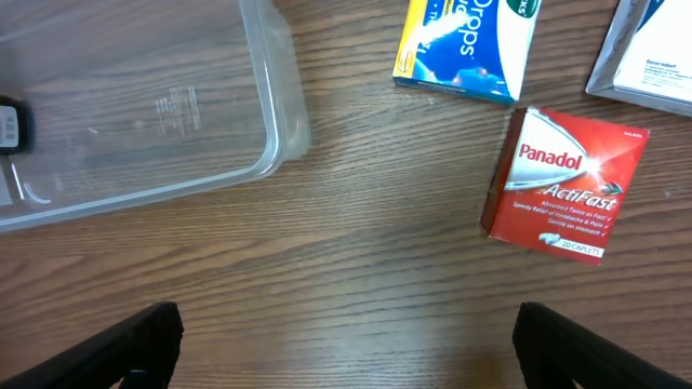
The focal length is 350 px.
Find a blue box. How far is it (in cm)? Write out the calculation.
Pixel: (467, 37)
Edge pixels: (404, 31), (526, 52)
Apparent size = sqrt((526 - 404)^2 + (52 - 31)^2) = 124 px
Physical size ≈ 7.5 cm
Distance = focal length * physical size / apparent size = 350 * 7.5 / 124 = 21.2 cm
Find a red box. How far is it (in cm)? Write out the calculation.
Pixel: (570, 157)
Edge pixels: (545, 250), (581, 118)
Apparent size = sqrt((581 - 545)^2 + (250 - 118)^2) = 137 px
Physical size ≈ 8.4 cm
Distance = focal length * physical size / apparent size = 350 * 8.4 / 137 = 21.5 cm
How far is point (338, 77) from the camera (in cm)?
26.4
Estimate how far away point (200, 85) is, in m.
0.287
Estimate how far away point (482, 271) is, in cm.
26.1
